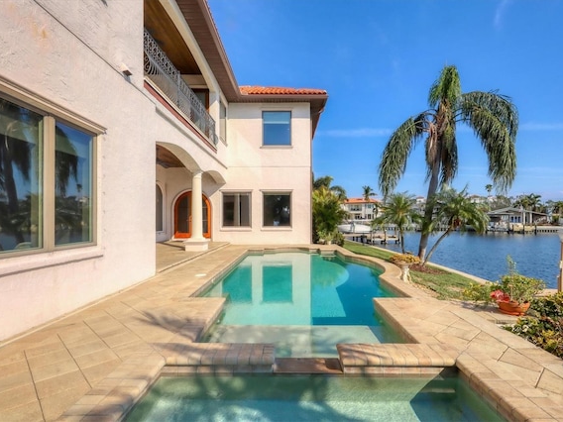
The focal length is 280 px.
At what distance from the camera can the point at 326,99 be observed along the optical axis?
14.5m

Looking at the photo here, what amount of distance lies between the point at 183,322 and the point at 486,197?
35.6 ft

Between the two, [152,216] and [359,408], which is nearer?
[359,408]

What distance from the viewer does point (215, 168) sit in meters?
12.9

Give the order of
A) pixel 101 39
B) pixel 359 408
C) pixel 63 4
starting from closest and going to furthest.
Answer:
pixel 359 408 → pixel 63 4 → pixel 101 39

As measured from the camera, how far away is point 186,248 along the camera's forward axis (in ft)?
37.7

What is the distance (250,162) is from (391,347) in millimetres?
12885

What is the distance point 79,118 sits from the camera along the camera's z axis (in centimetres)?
465

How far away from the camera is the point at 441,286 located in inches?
300

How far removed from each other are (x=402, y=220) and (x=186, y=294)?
8988 mm

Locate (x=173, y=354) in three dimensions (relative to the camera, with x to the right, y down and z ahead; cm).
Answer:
(-120, 160, 321)

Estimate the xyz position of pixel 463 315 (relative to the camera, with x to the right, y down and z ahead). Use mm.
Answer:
(3003, 1725, 4594)

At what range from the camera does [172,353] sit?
324cm

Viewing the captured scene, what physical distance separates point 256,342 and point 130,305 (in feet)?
8.02

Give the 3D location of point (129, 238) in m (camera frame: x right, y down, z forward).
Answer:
(-3.25, 0.58, 6.18)

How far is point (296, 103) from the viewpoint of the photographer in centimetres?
1486

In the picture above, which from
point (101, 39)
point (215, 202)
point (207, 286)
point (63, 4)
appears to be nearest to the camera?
point (63, 4)

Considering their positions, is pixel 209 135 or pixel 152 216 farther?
pixel 209 135

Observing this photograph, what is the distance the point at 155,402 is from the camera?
8.82 ft

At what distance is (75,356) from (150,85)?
20.5 ft

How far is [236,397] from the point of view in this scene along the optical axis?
2.80 metres

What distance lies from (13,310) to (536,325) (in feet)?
23.1

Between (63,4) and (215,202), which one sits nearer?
(63,4)
